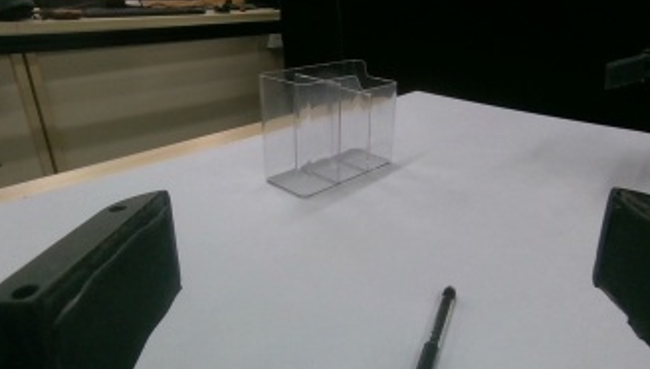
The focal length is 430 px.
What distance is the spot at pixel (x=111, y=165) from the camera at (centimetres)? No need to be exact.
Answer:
Approximately 50cm.
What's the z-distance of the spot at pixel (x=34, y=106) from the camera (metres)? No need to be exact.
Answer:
Maybe 1.29m.
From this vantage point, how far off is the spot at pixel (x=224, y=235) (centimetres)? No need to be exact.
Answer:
It's 33cm away.
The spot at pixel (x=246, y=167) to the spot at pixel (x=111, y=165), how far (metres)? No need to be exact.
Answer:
Best guess: 0.17m.
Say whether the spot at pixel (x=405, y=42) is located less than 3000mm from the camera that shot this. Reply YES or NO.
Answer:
YES
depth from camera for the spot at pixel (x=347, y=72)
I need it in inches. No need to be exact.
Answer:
17in.
